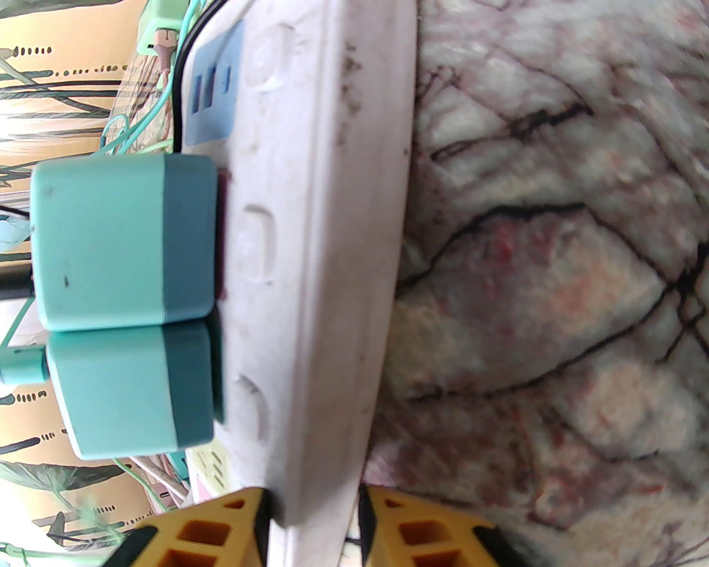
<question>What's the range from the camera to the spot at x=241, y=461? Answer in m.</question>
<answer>0.098 meters</answer>
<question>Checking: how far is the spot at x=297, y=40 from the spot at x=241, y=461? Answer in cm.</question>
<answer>10.8 centimeters</answer>
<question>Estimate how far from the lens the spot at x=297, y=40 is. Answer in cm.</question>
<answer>6.1 centimeters</answer>
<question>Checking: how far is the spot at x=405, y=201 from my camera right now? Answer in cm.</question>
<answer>7.9 centimeters</answer>
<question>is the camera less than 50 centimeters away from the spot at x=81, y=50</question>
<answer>yep</answer>
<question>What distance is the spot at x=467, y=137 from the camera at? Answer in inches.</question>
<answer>2.7 inches</answer>
